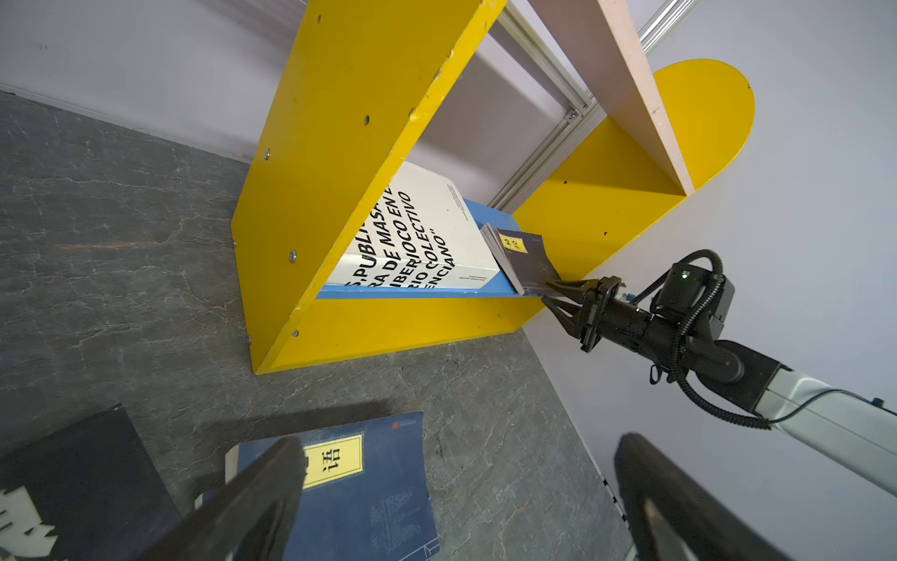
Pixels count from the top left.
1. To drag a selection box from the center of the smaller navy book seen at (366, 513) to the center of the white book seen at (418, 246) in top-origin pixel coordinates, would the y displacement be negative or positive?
negative
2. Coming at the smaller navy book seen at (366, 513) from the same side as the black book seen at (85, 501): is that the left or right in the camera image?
left
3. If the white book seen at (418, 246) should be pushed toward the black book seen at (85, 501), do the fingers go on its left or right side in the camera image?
right
